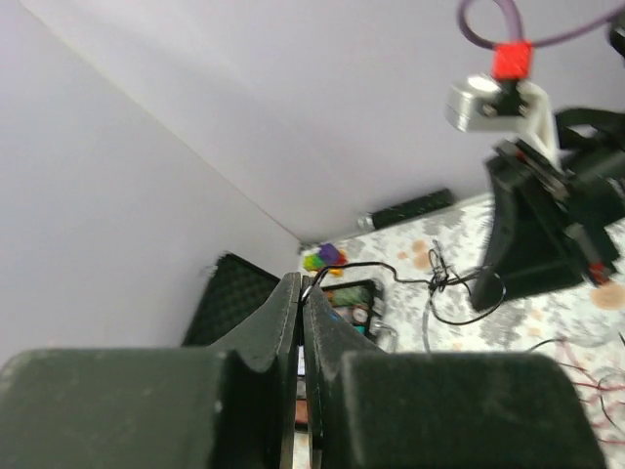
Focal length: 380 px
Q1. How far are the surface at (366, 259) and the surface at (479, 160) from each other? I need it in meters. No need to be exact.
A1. Approximately 0.31 meters

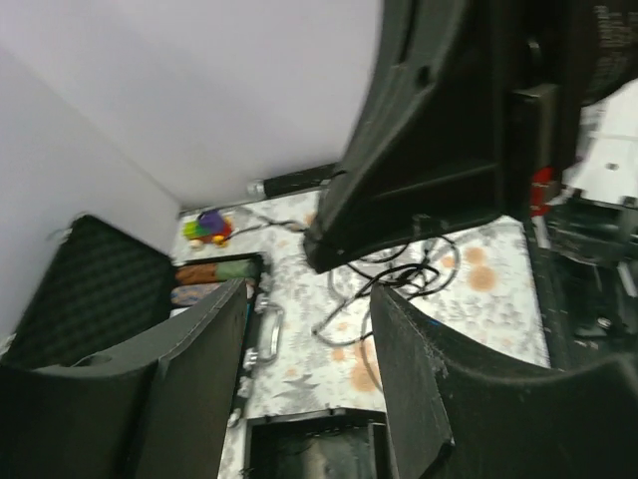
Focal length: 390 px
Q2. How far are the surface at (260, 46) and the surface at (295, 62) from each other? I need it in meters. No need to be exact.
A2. Approximately 0.06 meters

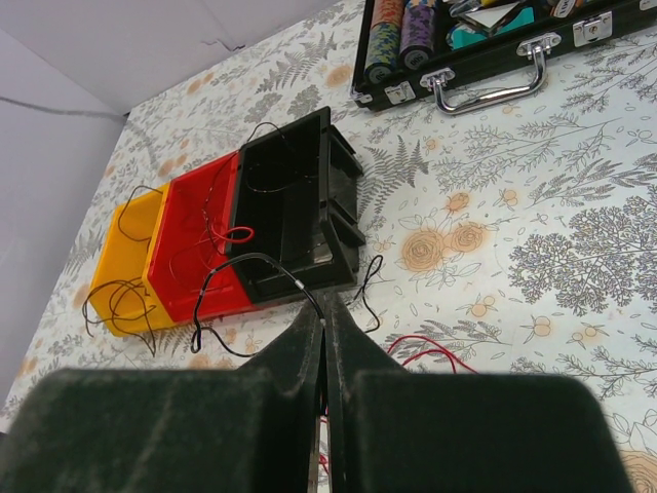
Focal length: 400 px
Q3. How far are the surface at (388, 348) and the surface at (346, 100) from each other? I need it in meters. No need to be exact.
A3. Approximately 0.34 meters

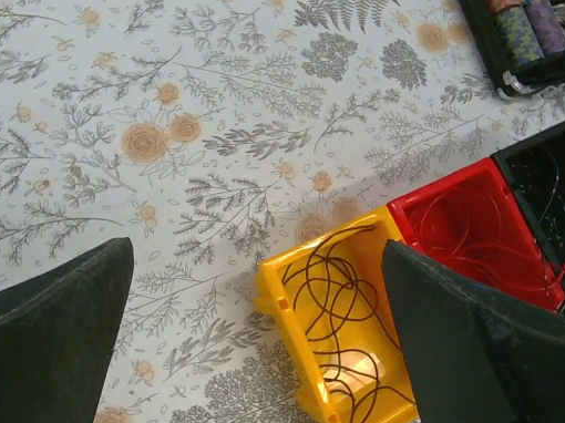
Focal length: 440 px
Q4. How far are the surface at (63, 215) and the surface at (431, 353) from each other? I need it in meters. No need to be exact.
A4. Approximately 0.34 meters

